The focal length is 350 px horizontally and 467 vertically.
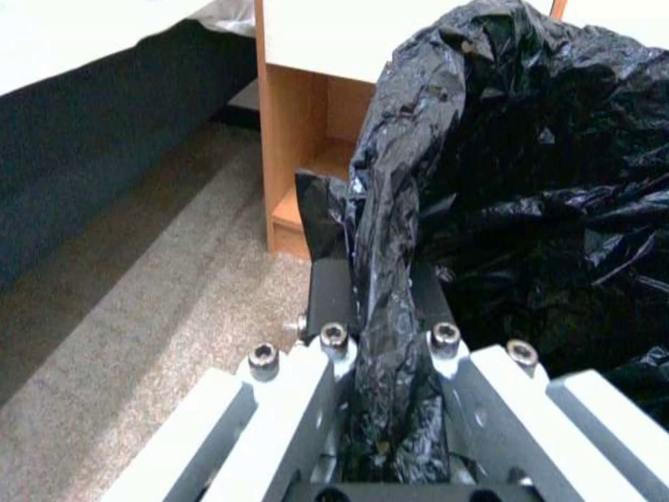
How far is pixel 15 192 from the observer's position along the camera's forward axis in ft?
1.091

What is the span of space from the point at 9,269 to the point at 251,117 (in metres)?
0.743

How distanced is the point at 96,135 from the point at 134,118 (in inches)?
2.33

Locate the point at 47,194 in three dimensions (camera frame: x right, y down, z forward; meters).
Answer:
(-0.300, -0.044, 0.363)

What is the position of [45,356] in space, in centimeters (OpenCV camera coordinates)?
(-43.2, 11.8, 51.8)

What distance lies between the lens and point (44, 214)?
363 millimetres

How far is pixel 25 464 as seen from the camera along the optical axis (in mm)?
424

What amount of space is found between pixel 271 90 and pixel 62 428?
1.489 feet

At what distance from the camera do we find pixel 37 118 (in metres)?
0.338

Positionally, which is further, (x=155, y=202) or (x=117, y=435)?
(x=155, y=202)

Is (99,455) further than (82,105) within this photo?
Yes

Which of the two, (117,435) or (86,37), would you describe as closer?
(86,37)

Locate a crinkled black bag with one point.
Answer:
(537, 176)

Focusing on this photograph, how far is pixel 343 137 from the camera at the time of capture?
0.863m

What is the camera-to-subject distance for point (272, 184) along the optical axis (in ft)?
2.049

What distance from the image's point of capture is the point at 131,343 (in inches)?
21.34

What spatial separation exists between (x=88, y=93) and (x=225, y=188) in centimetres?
44.0

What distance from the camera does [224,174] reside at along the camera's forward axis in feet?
2.824
